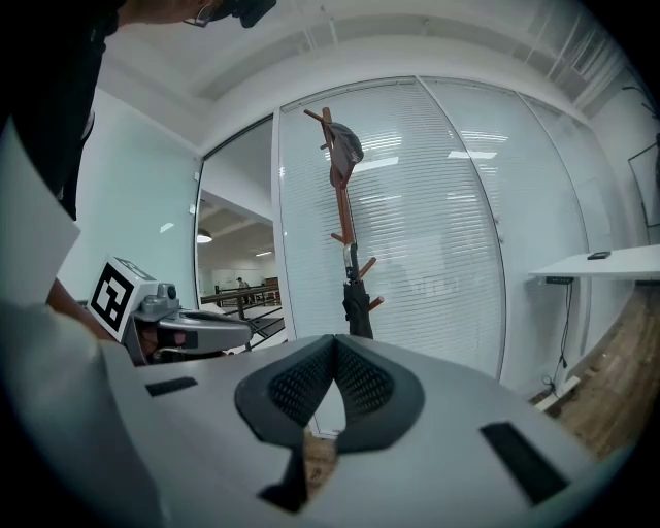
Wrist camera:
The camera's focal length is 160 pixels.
measured depth of the umbrella @ (358, 307) (centimetres) = 37
depth at point (384, 178) (centimetres) = 69
Euclidean point (298, 131)–the umbrella @ (358, 307) (centimetres) = 110
nearest pick (point (270, 236), point (387, 121)) = point (387, 121)
distance from camera to point (423, 130) (centimetres) = 63
point (444, 249) → point (423, 130) length (centimetres) = 67
point (272, 306) range from camera (centimetres) = 326
